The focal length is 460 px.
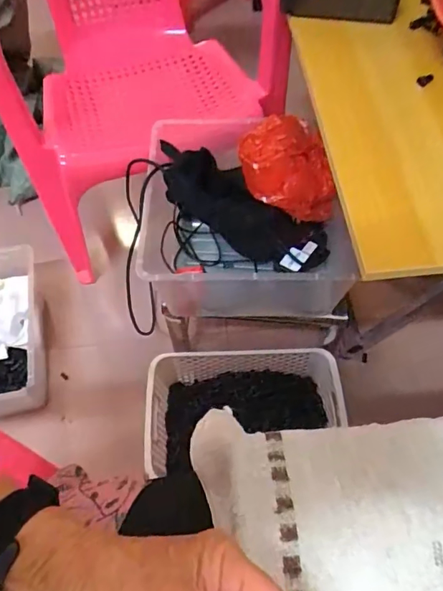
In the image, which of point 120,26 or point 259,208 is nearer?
point 259,208

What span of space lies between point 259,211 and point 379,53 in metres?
0.295

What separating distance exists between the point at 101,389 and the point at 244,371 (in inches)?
10.85

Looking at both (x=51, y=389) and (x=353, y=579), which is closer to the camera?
(x=353, y=579)

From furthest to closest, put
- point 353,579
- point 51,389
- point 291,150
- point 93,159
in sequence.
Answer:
point 51,389
point 93,159
point 291,150
point 353,579

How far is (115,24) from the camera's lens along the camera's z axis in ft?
2.973

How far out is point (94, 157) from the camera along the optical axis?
29.80 inches

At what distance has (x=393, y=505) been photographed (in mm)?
302

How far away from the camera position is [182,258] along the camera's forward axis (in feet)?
2.508

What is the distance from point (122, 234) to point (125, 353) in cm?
32.4

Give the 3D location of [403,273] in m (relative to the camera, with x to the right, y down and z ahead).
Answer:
(0.144, -0.017, 0.366)

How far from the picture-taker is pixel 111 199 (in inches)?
40.18

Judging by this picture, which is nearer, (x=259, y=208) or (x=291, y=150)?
(x=291, y=150)

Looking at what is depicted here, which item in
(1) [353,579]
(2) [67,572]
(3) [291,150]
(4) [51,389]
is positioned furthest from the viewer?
(4) [51,389]

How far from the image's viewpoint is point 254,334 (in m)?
0.931

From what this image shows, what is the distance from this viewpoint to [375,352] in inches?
40.70

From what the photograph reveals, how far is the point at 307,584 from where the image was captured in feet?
0.926

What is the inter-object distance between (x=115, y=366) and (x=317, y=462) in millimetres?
642

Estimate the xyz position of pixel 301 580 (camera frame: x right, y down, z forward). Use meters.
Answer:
(0.049, 0.174, 0.283)

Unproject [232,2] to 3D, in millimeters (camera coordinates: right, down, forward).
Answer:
(38, -1005, 1595)

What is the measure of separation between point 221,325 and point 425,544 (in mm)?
660

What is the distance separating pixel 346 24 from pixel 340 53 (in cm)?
4.0

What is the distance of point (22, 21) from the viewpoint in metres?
1.016
